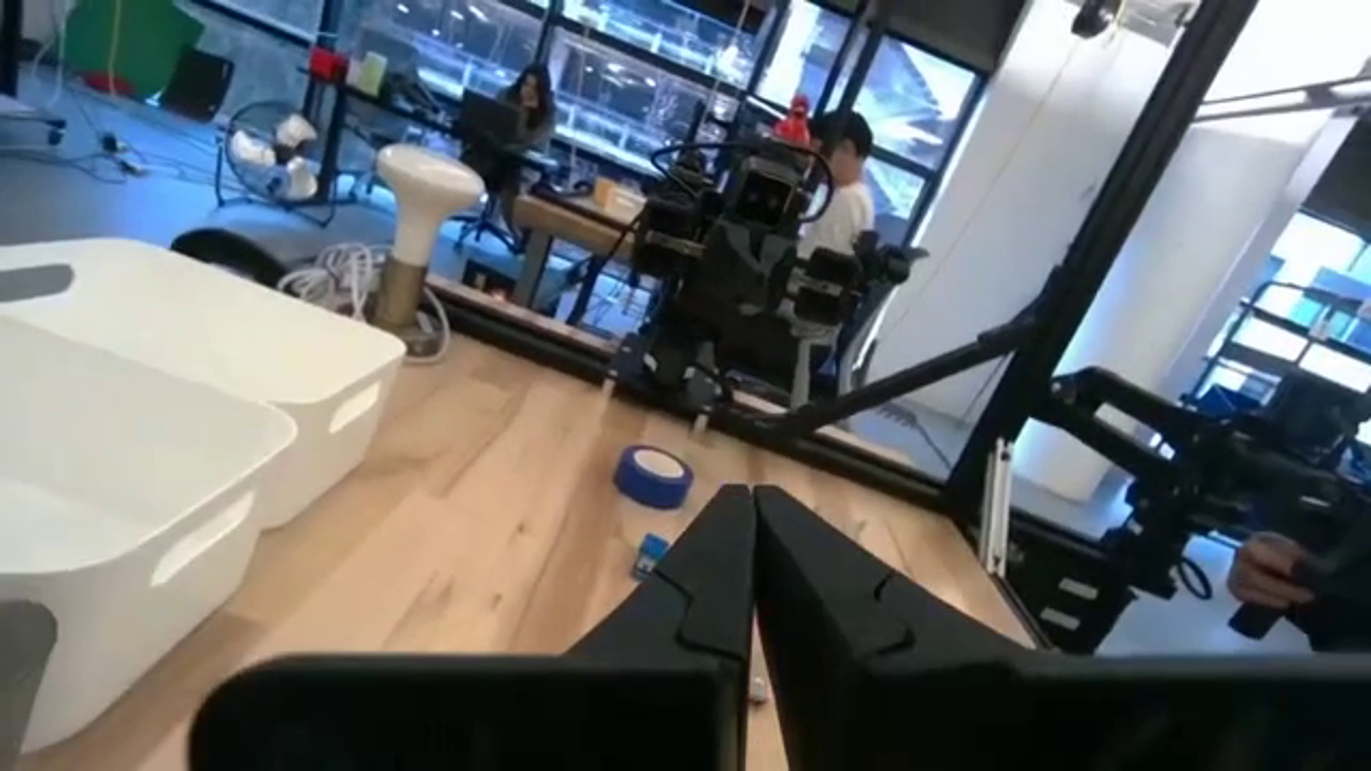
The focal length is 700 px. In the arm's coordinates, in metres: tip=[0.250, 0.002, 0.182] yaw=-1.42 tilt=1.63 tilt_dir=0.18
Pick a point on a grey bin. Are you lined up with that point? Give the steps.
Grey bin: pixel (39, 630)
Spot straight below the gripper: below the picture
Offset right in the picture ≈ -0.159 m
Offset up in the picture ≈ 0.072 m
Picture right, in the arm's axes = (cos(yaw), sin(yaw)) = (cos(-1.42), sin(-1.42)) = (0.150, -0.989)
Picture up, in the arm's axes = (-sin(yaw), cos(yaw)) = (0.989, 0.150)
Move = offset right × picture right + offset up × picture up = -0.159 × (0.150, -0.989) + 0.072 × (0.989, 0.150) = (0.047, 0.168) m
New position = tip + move = (0.250, 0.002) + (0.047, 0.168) = (0.297, 0.170) m
Length of the move = √(0.047² + 0.168²) = 0.174 m
Lined up (within 0.02 m)? 0.174 ≥ 0.02, so no
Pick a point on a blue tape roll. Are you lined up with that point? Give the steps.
Blue tape roll: pixel (654, 478)
Spot straight below the gripper: below the picture
Offset right in the picture ≈ 0.023 m
Offset up in the picture ≈ 0.403 m
Picture right, in the arm's axes = (cos(yaw), sin(yaw)) = (cos(-1.42), sin(-1.42)) = (0.150, -0.989)
Picture up, in the arm's axes = (-sin(yaw), cos(yaw)) = (0.989, 0.150)
Move = offset right × picture right + offset up × picture up = 0.023 × (0.150, -0.989) + 0.403 × (0.989, 0.150) = (0.402, 0.038) m
New position = tip + move = (0.250, 0.002) + (0.402, 0.038) = (0.652, 0.040) m
Length of the move = √(0.402² + 0.038²) = 0.404 m
Lined up (within 0.02 m)? 0.404 ≥ 0.02, so no
